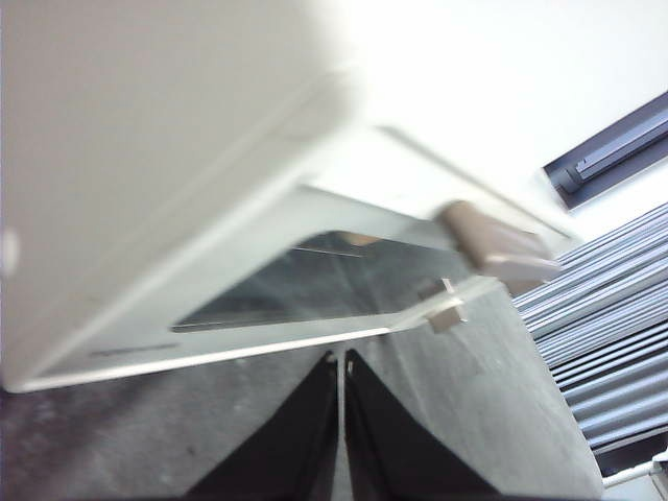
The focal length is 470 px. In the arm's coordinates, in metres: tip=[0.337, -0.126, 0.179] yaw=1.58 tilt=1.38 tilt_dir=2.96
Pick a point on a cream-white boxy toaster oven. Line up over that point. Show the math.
Cream-white boxy toaster oven: at (231, 171)
Spot straight below the gripper: below the image
Offset right in the image ≈ -0.052 m
Offset up in the image ≈ 0.016 m
Image right, in the arm's axes = (cos(yaw), sin(yaw)) = (cos(1.58), sin(1.58)) = (-0.009, 1.000)
Image up, in the arm's axes = (-sin(yaw), cos(yaw)) = (-1.000, -0.009)
Move = offset right * image right + offset up * image up = -0.052 * (-0.009, 1.000) + 0.016 * (-1.000, -0.009) = (-0.016, -0.052) m
New position = tip + move = (0.337, -0.126) + (-0.016, -0.052) = (0.321, -0.178) m
Distance to move = sqrt((-0.016)^2 + (-0.052)^2) = 0.054 m
Lined up to begin with (within 0.02 m)? 0.054 >= 0.02, so no
